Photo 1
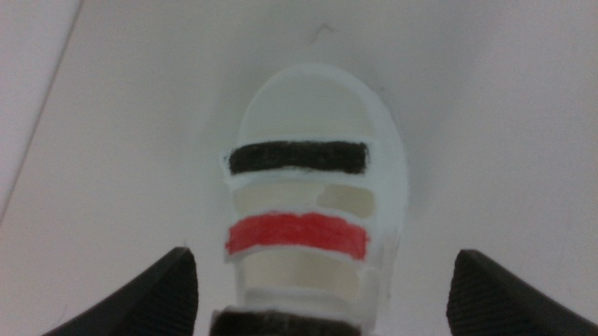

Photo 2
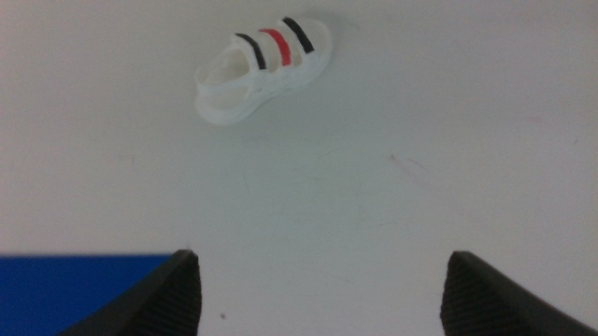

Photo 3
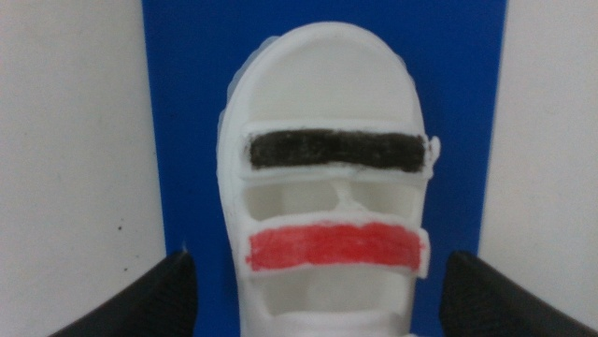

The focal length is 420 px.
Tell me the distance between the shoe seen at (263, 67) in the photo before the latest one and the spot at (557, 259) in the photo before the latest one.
I'd say 26.4 centimeters.

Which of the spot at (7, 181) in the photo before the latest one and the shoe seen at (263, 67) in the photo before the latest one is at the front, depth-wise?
The shoe seen at (263, 67) in the photo before the latest one sits closer.

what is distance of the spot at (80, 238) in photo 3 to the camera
About 13.4 centimeters from the camera.

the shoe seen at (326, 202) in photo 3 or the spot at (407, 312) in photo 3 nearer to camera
It looks like the shoe seen at (326, 202) in photo 3 is nearer.

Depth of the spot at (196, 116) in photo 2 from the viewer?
It's about 38.8 centimeters away.

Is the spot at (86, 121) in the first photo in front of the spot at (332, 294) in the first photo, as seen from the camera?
no

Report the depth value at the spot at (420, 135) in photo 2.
Roughly 35.3 centimeters from the viewpoint.

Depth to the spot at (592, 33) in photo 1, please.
13.1 centimeters.

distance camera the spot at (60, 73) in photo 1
It's 19.6 centimeters away.

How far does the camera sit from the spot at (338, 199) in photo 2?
Approximately 35.0 centimeters.

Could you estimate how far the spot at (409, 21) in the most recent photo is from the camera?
Depth: 12.2 centimeters.

